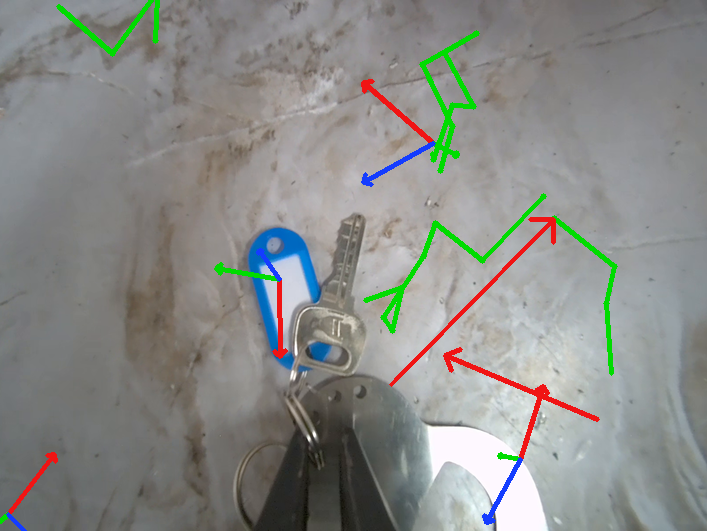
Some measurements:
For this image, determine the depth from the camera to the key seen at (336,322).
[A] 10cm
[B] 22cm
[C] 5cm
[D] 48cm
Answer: [A] 10cm
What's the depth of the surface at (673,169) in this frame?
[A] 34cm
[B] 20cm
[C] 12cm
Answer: [C] 12cm
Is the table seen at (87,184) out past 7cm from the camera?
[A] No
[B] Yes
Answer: [B] Yes
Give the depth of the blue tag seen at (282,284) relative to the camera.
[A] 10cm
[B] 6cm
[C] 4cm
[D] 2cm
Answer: [A] 10cm
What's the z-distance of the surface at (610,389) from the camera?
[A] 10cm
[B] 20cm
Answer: [A] 10cm
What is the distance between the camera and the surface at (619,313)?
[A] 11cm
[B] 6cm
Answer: [A] 11cm
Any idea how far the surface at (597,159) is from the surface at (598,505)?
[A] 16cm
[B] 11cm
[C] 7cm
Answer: [B] 11cm
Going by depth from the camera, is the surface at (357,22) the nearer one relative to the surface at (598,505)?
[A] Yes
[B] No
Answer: [B] No
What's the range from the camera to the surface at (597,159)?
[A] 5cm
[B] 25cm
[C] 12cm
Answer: [C] 12cm
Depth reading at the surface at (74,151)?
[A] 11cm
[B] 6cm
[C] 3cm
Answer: [A] 11cm
